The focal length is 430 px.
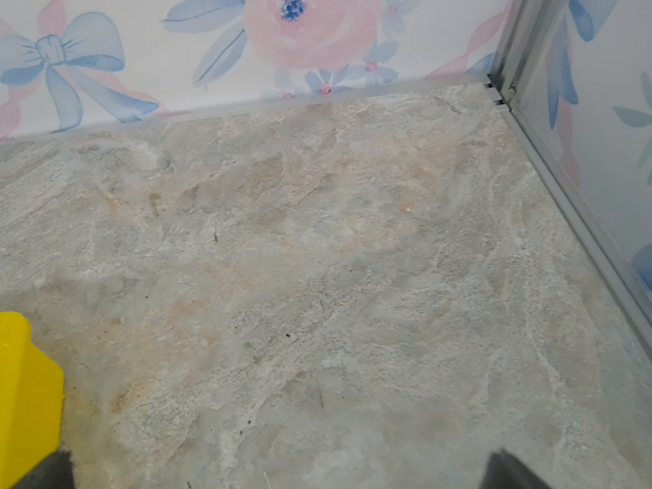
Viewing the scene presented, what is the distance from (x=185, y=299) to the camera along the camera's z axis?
351 millimetres

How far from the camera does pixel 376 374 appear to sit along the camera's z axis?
32.3 centimetres

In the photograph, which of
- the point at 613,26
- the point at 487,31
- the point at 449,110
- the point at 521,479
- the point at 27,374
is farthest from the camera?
the point at 487,31

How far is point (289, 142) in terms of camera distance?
45.1 cm

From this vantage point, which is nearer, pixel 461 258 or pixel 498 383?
pixel 498 383

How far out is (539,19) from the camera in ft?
1.569

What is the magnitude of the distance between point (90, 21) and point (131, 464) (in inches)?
15.13

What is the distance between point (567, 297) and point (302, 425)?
22.5 centimetres

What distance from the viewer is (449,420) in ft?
1.007

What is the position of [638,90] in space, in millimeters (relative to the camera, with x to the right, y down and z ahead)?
(265, -124, 394)

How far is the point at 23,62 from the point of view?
0.421m

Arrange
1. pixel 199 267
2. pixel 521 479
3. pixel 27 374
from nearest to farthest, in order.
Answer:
1. pixel 521 479
2. pixel 27 374
3. pixel 199 267

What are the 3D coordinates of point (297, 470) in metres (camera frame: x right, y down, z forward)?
(-0.021, 0.137, 0.287)

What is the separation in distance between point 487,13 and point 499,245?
0.269m

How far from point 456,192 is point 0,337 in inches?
14.83

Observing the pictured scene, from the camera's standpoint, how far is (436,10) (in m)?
0.480

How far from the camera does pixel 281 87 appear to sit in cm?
51.0

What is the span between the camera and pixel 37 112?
464 mm

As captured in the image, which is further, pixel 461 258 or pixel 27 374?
pixel 461 258

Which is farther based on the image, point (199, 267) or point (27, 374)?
point (199, 267)

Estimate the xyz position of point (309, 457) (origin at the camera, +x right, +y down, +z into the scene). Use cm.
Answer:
(-1.2, 13.1, 29.1)

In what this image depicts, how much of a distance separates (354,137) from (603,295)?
0.828 ft

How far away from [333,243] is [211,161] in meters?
0.157
